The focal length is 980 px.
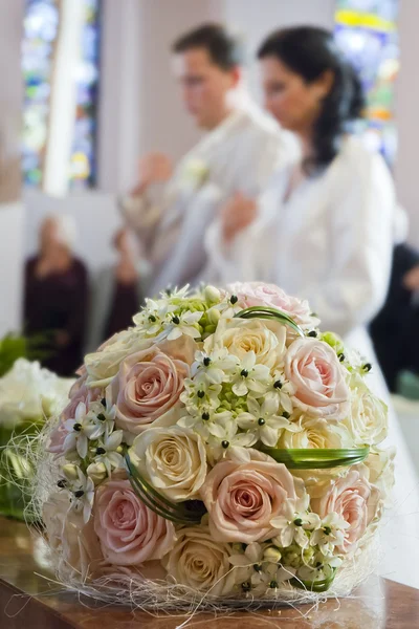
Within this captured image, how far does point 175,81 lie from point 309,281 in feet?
5.06

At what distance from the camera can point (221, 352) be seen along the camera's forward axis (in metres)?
0.96

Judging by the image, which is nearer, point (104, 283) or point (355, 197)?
point (355, 197)

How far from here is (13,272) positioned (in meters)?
5.52

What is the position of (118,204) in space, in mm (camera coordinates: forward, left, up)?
(5375, 496, 599)

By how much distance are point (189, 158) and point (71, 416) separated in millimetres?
4163

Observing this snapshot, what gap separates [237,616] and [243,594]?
25mm

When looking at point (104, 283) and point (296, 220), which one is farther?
point (104, 283)

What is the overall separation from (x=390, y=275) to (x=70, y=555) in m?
3.64

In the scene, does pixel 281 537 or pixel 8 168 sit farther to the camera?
pixel 8 168

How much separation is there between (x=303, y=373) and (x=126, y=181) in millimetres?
4512

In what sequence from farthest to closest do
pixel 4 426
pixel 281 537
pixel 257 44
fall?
pixel 257 44, pixel 4 426, pixel 281 537

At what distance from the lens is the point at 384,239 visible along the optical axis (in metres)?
4.27

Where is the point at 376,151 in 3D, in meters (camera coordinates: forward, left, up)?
(4.50, -0.77, 0.75)

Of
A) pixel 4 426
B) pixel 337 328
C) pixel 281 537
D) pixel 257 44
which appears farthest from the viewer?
pixel 257 44

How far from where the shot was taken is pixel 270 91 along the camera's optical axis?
15.6 feet

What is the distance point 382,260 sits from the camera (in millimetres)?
4180

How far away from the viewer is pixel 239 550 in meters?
0.93

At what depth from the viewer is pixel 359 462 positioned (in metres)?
0.99

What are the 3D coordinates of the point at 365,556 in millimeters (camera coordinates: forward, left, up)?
(1023, -162, -252)

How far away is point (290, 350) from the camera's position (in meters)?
0.97

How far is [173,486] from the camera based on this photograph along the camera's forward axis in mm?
917

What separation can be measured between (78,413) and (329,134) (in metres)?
3.69
